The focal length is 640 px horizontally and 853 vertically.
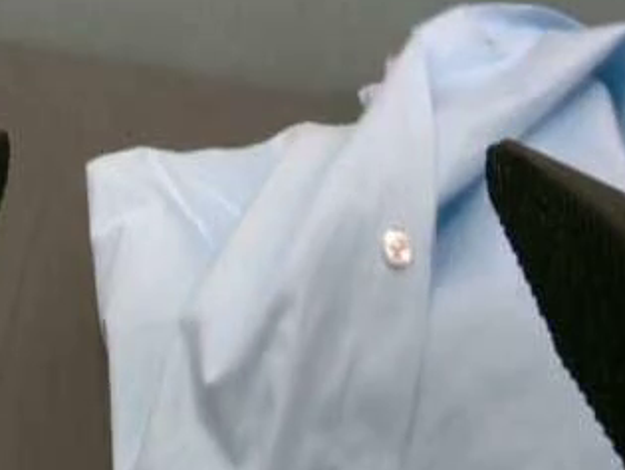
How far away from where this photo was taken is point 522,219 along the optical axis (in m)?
0.126

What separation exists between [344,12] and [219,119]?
165 mm

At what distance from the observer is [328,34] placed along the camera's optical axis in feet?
2.068

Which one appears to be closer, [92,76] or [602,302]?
[602,302]

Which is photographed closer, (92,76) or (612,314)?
(612,314)

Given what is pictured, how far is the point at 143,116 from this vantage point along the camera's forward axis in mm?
500

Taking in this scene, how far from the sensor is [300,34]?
0.623m

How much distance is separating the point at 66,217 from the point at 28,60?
18.3cm

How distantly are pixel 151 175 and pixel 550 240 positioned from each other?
23.9cm

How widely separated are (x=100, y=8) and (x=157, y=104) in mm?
109

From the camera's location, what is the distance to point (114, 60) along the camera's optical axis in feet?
1.823

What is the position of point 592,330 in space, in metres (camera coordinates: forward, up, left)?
(0.110, -0.011, -0.042)

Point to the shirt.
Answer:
[358,359]

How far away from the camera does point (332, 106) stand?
0.625 metres

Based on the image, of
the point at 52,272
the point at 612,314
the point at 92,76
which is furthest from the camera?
the point at 92,76

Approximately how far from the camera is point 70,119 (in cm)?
46.4

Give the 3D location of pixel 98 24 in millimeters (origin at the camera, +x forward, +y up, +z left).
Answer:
(570, 147, 199)

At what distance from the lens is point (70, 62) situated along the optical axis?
1.741ft
